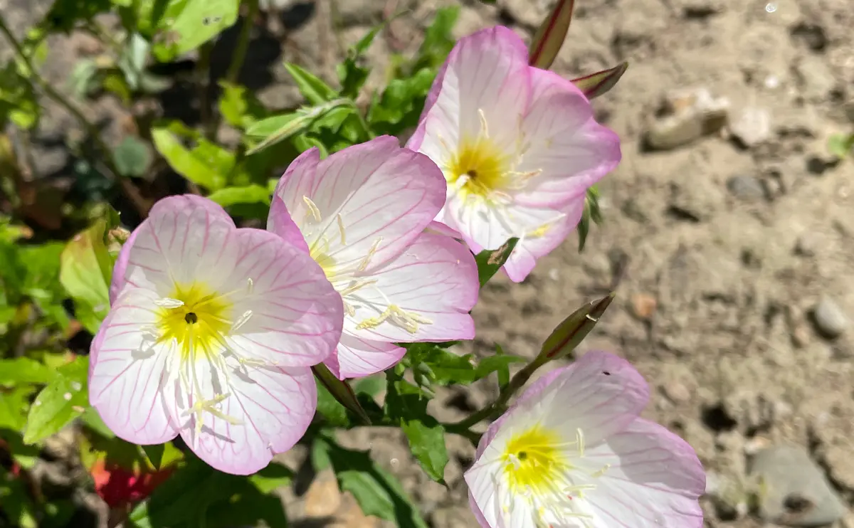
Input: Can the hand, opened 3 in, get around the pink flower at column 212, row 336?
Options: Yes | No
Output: Yes
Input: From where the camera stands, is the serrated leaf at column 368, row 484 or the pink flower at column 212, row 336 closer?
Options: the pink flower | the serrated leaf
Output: the pink flower
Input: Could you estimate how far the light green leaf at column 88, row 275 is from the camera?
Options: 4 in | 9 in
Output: 9 in
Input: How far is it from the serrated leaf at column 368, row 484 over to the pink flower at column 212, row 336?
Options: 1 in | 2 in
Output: 2 in
